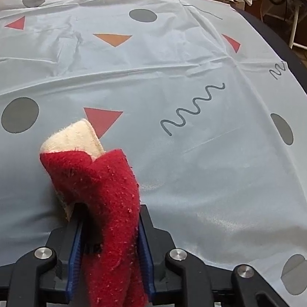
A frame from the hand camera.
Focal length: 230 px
Input: Length of the straight line joining the tablecloth at pixel (189,69) and the surface at (40,282)?
Output: 18.5cm
Input: What's the 3D distance the surface at (153,3) to the surface at (236,53)?
Output: 11.5cm
Input: From the camera, how far is the surface at (43,193)?
Output: 12.3cm
Input: From where the camera sits, does the surface at (279,200) lie nearer than the tablecloth at pixel (189,69)? Write 1 for yes and 0 for no.
Output: 1
